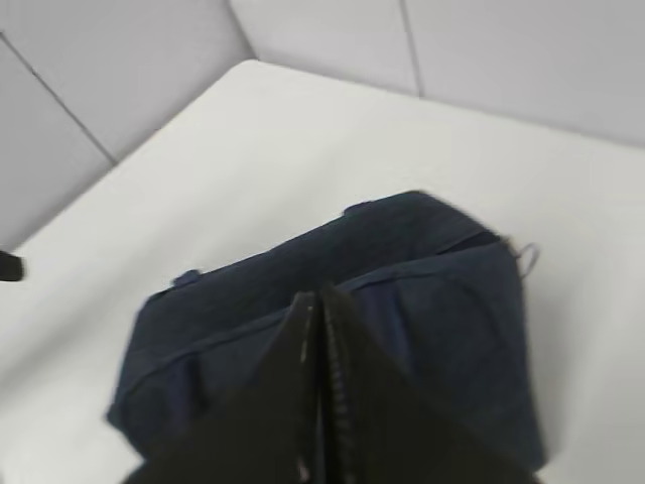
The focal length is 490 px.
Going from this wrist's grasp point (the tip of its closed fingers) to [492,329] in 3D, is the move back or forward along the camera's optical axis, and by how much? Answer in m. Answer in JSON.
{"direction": "forward", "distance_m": 0.154}

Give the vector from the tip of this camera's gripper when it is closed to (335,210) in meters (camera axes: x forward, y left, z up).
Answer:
(0.448, -0.013, 0.041)

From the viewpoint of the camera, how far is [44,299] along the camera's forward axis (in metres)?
0.661

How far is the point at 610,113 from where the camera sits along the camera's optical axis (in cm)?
45.8

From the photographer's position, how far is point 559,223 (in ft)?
1.484

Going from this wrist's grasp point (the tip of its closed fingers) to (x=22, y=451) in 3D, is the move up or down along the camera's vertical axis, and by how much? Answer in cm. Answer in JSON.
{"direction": "down", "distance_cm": 20.3}

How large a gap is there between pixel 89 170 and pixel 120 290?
0.934 feet

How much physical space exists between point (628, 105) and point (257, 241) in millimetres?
396

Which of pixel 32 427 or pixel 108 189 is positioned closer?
pixel 32 427

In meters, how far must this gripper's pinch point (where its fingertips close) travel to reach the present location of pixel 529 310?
0.337

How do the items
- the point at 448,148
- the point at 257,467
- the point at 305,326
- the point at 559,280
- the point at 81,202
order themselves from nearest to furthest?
the point at 257,467 < the point at 305,326 < the point at 559,280 < the point at 448,148 < the point at 81,202

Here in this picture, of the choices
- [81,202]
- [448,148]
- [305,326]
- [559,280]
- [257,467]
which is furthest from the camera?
[81,202]

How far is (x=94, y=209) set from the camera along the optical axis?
0.775 metres

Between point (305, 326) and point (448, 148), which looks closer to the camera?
point (305, 326)

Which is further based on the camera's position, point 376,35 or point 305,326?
point 376,35

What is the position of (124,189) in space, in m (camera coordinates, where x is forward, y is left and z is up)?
(0.783, 0.316, 0.055)

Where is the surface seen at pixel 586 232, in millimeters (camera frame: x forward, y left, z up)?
(437, -229, -8)

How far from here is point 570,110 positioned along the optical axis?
487 millimetres

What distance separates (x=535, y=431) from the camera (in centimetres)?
31.4

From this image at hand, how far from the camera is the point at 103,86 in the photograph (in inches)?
29.96

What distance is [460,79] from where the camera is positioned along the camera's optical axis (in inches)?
21.90

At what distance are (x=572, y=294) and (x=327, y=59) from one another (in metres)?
0.468

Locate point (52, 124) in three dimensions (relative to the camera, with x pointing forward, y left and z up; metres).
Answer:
(0.742, 0.405, 0.148)

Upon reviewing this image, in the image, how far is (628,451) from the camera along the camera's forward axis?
32.3 centimetres

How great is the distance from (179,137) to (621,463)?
0.730 meters

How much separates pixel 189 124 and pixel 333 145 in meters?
0.317

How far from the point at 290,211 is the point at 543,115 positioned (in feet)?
0.970
